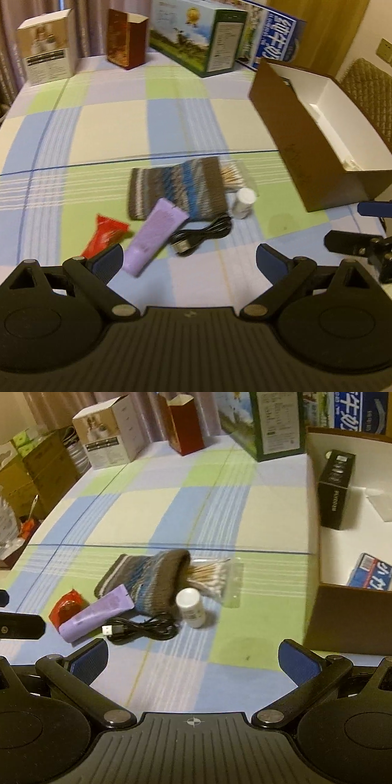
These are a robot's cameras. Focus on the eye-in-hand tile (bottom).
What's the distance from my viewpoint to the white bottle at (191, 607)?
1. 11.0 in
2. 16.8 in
1.
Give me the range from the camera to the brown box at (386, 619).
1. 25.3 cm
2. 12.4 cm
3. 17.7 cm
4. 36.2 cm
3.
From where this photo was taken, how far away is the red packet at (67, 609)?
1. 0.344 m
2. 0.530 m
1.
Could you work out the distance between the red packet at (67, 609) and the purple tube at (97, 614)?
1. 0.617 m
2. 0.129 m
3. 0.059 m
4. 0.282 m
3.
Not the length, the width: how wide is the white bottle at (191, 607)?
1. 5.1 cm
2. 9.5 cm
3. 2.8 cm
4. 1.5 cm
3.
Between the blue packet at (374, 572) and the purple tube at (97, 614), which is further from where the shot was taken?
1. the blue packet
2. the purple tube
2.
